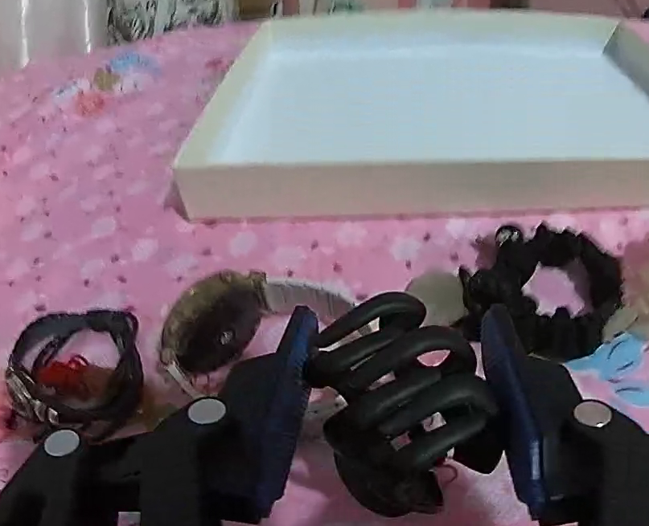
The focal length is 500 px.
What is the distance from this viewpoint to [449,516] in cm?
13.2

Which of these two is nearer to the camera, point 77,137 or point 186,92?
point 77,137

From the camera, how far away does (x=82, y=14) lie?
1.878 ft

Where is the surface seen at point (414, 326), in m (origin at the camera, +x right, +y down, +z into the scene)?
(0.021, 0.015, 0.118)

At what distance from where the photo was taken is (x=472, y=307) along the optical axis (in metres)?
0.171

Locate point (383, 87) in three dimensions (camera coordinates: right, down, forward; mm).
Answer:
(42, -129, 350)

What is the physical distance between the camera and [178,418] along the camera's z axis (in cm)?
8.4

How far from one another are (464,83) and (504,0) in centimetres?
91.0

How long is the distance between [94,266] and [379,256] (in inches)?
5.66

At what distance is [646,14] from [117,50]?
44.01 inches

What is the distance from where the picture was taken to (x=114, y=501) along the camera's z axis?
76mm

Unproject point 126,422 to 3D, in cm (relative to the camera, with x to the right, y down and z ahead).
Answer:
(-7.4, 6.0, 16.7)

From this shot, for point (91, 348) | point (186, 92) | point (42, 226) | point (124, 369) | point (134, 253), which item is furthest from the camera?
point (186, 92)

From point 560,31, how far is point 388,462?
1.379ft

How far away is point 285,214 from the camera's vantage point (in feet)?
0.802

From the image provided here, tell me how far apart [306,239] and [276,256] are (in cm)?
1.8

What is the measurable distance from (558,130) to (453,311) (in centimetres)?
17.0

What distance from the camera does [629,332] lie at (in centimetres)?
16.9

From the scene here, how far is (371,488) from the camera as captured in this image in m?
0.102

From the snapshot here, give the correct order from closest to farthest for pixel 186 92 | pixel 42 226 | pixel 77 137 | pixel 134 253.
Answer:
pixel 134 253 < pixel 42 226 < pixel 77 137 < pixel 186 92

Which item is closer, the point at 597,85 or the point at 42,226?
the point at 42,226

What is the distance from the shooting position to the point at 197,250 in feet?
0.781

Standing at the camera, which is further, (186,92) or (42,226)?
(186,92)
